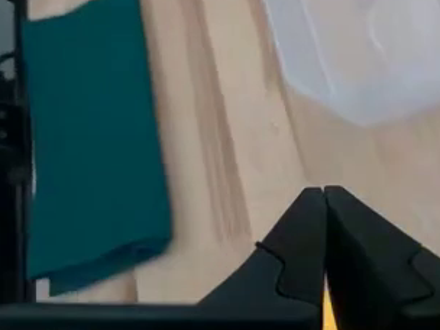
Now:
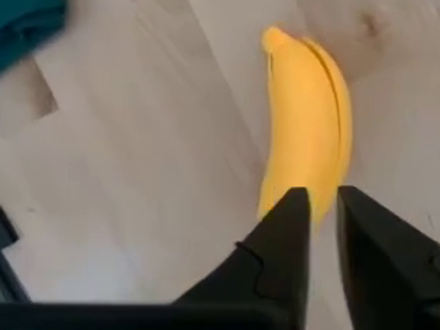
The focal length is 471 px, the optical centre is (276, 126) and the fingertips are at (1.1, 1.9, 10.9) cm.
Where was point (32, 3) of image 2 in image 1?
[150, 233]
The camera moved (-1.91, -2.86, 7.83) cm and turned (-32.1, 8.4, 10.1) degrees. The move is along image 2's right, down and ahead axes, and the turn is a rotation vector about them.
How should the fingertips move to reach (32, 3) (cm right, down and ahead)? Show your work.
Match in image 1: (150, 233)
Lens distortion: small
Corrected for the turn = (150, 233) rotated by (32.1, -8.4, -10.1) degrees = (66, -10)
Disparity in x = 66 - 32 = 34 px
Pixels from centre = 66 - 276 = -210 px
Depth = (focal length · move right - pixels from centre · move ahead) / disparity = (471 · (-1.91) - (-210) · 7.83) / 34 = (-899.61 - (-1644.3)) / 34 = 744.69 / 34 = 21.9 cm
Right of the camera = (x - centre x) · depth / focal length = (32 - 276) · 21.9 / 471 = -11.3 cm
Down from the camera = (y - centre y) · depth / focal length = (3 - 126) · 21.9 / 471 = -5.7 cm
From the fingertips = (right, down, depth) - fingertips = (-11.3, -5.7, 21.9) - (1.1, 1.9, 10.9) = (-12.4, -7.6, 11.0) cm
Is that point where the fingertips would close? no
